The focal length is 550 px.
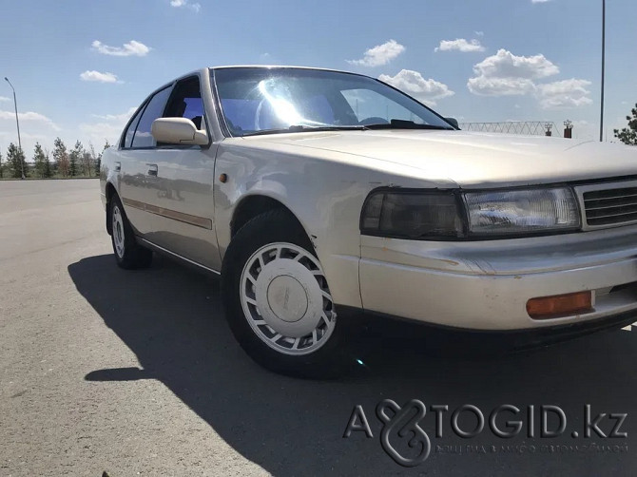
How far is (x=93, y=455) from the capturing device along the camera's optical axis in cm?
208

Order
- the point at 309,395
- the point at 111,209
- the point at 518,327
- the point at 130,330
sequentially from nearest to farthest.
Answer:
the point at 518,327 < the point at 309,395 < the point at 130,330 < the point at 111,209

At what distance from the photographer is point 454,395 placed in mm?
2486

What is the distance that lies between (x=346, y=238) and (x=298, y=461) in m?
0.86

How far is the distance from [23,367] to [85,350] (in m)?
0.33

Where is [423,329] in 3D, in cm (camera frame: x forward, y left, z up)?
(207, -40, -34)

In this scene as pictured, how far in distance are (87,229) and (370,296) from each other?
7607 millimetres

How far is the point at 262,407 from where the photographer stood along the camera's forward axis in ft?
7.94

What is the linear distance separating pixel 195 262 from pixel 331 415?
5.43 ft

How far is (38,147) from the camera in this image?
50.2 m

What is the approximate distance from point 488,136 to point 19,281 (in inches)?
170

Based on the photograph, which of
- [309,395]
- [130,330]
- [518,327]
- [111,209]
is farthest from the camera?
[111,209]

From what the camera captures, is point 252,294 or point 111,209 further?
point 111,209

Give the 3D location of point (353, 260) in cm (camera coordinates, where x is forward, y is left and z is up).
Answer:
(220, -14, -9)

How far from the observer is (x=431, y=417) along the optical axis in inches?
91.0

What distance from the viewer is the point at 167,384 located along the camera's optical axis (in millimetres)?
2699

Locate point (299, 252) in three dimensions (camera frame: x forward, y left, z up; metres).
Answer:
(2.55, 0.09, -0.06)

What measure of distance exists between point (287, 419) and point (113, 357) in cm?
127

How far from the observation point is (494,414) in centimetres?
232

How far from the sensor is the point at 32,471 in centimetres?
199

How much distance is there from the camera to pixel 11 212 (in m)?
12.0

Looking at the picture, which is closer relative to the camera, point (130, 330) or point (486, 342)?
point (486, 342)
